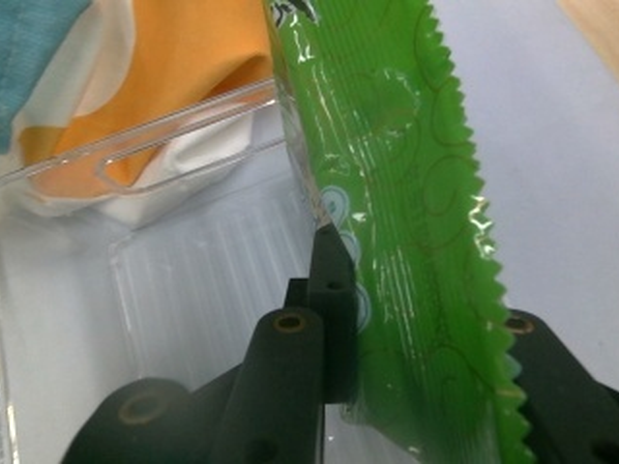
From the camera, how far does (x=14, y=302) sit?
23.1 centimetres

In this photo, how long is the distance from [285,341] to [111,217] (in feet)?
0.624

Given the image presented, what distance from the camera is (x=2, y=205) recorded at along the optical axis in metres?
0.199

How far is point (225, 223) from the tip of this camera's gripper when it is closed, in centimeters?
13.1

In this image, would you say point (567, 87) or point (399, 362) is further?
point (567, 87)

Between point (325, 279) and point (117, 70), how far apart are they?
0.661 ft

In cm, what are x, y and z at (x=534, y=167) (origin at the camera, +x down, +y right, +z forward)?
(-3.4, 11.9, 21.3)

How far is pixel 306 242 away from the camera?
21.7 cm

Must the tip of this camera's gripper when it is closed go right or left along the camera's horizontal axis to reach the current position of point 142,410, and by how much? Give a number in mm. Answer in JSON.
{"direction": "left", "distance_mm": 41}

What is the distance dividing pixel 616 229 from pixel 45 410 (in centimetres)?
29.5

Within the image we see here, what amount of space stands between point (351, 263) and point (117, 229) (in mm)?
184

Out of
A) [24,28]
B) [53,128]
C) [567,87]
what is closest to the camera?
[24,28]

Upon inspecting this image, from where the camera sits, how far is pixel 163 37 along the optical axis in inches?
8.65

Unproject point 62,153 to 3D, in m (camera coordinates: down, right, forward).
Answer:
(-0.035, -0.110, 0.196)

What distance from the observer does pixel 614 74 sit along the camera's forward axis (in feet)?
0.736

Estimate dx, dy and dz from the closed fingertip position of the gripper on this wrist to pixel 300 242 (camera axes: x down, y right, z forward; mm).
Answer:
(-3, -21, 106)

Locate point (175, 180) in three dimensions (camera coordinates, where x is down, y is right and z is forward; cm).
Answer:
(-2.6, -6.6, 21.5)

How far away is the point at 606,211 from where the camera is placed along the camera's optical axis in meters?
0.201

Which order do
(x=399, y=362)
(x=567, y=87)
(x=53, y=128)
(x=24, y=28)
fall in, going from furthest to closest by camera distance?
1. (x=567, y=87)
2. (x=53, y=128)
3. (x=24, y=28)
4. (x=399, y=362)

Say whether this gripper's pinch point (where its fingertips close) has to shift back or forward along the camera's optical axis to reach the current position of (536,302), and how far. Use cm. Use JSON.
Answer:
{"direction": "forward", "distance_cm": 8.2}

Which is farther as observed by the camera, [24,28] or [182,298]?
[182,298]

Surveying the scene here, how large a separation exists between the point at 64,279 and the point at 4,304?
3.4 centimetres

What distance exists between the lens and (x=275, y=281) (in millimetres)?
213

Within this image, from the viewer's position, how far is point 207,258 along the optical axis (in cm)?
22.2

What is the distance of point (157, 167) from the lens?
0.215m

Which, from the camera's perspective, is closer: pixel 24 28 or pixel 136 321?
pixel 24 28

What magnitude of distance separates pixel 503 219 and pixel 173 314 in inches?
6.87
